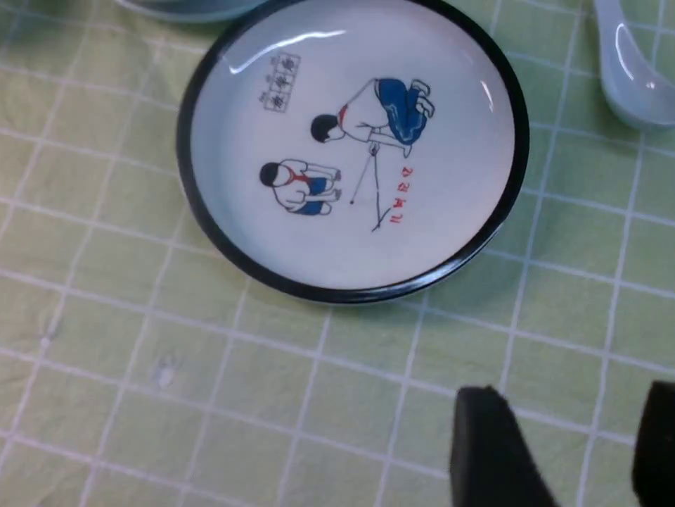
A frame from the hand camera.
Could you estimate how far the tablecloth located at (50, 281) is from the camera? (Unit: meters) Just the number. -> 0.352
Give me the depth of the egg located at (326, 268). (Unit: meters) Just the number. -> not in the image
